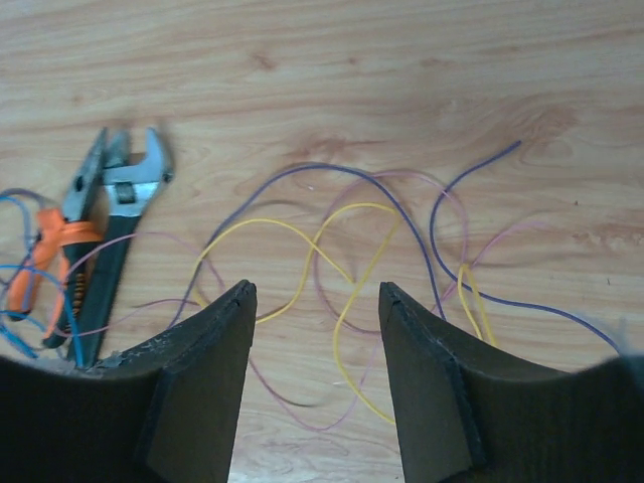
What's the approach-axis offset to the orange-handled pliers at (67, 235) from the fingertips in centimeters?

8.9 centimetres

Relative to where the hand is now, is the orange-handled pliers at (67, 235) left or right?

left

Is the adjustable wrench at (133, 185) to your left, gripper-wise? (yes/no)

yes

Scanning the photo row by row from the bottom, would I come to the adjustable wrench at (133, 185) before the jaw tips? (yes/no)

no

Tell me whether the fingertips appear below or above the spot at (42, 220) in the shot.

below

